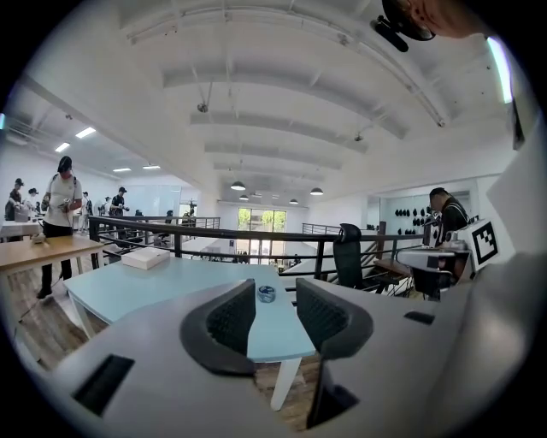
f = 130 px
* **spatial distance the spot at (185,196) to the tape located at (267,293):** 571 cm
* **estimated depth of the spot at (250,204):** 681 cm
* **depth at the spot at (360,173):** 407 cm
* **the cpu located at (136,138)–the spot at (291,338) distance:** not found
